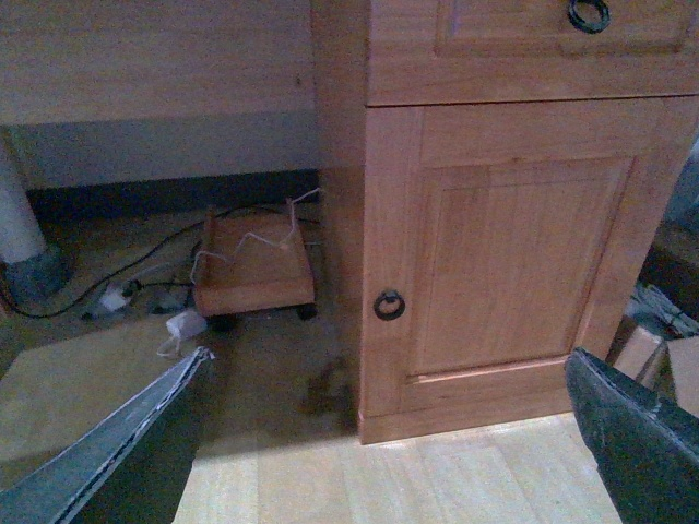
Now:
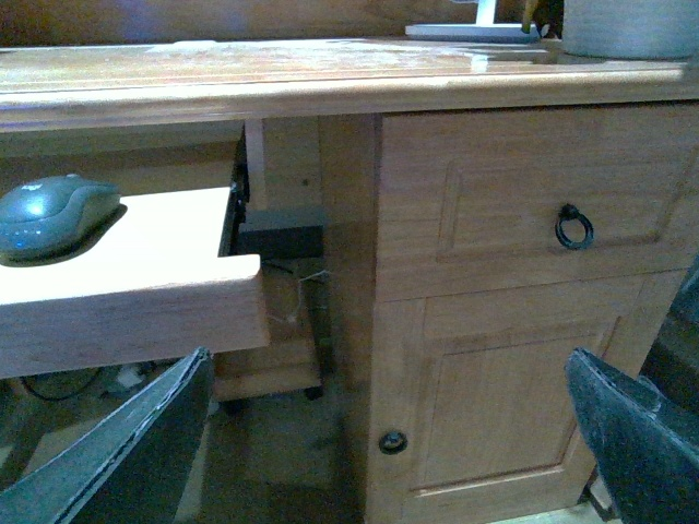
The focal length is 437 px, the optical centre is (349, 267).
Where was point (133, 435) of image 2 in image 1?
on the gripper
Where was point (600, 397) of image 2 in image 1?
on the gripper
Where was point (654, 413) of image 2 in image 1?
on the gripper
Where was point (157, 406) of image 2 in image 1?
on the gripper
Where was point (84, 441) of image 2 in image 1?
on the gripper
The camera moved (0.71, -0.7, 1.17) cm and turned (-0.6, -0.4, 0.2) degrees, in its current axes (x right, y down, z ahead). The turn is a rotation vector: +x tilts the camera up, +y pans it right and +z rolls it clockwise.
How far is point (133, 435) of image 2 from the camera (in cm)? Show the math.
In image 1: it moves with the camera, so can't triangulate
Depth ≈ 7.1 cm
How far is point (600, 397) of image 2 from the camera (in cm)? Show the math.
In image 1: it moves with the camera, so can't triangulate
Depth ≈ 8.9 cm
